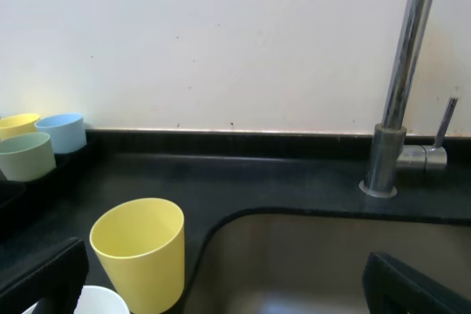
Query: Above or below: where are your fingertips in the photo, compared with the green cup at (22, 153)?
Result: The fingertips appear below the green cup at (22, 153) in the photo.
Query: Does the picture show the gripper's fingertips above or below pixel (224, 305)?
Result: The gripper's fingertips appear above pixel (224, 305) in the picture.
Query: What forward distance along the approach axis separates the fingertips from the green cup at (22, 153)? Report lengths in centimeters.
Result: Estimated 27.9 cm.
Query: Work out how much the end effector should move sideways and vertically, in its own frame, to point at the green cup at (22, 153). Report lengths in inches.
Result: Move 11.5 in left and 4.3 in down.
